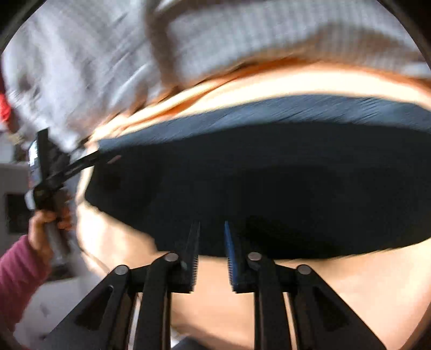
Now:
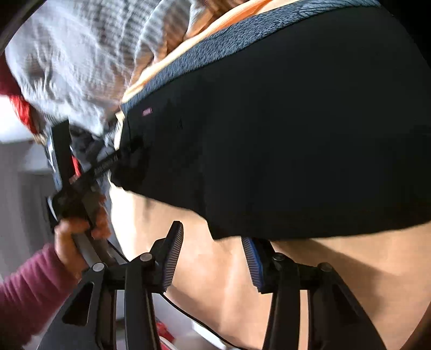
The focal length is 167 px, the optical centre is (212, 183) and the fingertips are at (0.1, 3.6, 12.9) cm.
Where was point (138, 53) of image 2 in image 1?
[113, 105]
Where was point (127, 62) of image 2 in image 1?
[103, 108]
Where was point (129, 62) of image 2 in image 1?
[105, 108]
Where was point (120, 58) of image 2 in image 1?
[98, 103]
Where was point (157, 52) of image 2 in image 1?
[127, 109]
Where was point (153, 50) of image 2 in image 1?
[125, 106]
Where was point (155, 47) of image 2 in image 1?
[126, 105]
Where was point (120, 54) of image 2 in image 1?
[99, 100]
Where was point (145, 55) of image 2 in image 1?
[118, 107]
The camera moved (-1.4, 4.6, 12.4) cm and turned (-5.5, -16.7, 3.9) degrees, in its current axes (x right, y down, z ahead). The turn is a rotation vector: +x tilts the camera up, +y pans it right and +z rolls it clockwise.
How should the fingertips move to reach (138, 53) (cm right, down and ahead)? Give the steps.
Match in image 1: (113, 105)
Lens distortion: too large to triangulate
Depth by eye ≈ 16.4 cm
Right of the camera ≈ -10.5 cm
Down from the camera ≈ -18.2 cm
Offset = (right, down, depth) - fingertips = (-10.5, -18.2, 16.4) - (0.1, 3.6, 12.9) = (-10.6, -21.8, 3.5) cm
If I closed now, would that point be between the fingertips? no
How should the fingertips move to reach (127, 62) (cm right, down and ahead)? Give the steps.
Match in image 1: (103, 108)
Lens distortion: too large to triangulate
Depth by eye ≈ 18.0 cm
Right of the camera ≈ -13.1 cm
Down from the camera ≈ -18.4 cm
Offset = (right, down, depth) - fingertips = (-13.1, -18.4, 18.0) - (0.1, 3.6, 12.9) = (-13.2, -22.0, 5.1) cm
If I closed now, would that point be between the fingertips? no
